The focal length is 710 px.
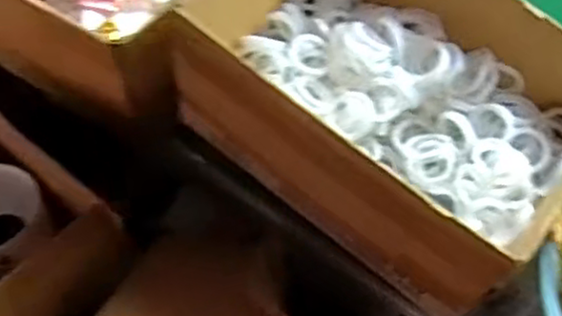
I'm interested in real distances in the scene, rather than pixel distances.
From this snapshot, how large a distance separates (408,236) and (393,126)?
0.22 meters

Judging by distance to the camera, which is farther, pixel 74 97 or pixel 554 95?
pixel 74 97

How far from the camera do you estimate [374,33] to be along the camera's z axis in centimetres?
87.9

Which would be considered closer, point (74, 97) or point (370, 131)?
point (370, 131)

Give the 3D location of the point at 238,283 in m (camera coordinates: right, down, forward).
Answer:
(-0.045, 0.138, 0.793)

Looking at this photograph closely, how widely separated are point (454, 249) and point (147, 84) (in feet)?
1.36

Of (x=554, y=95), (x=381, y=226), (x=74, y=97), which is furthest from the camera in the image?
(x=74, y=97)

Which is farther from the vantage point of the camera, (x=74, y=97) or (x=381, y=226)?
(x=74, y=97)

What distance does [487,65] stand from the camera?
852 mm

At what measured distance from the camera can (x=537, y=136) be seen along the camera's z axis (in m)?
0.82

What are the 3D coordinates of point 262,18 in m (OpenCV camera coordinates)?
(-0.022, -0.181, 0.934)

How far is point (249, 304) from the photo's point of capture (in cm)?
77.8

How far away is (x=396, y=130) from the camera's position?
2.913ft

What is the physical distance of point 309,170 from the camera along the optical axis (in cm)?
77.2

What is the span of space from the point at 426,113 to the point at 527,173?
0.16 m

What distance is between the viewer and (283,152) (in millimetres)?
785

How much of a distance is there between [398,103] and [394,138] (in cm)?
4.9

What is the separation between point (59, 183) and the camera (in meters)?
0.91

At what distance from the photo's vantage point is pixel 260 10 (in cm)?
92.8

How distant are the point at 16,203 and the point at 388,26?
0.56m

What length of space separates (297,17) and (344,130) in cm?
15.9

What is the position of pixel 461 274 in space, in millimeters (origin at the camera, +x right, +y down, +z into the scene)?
(181, 116, 694)

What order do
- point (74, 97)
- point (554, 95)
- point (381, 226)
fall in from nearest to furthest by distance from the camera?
point (381, 226) → point (554, 95) → point (74, 97)
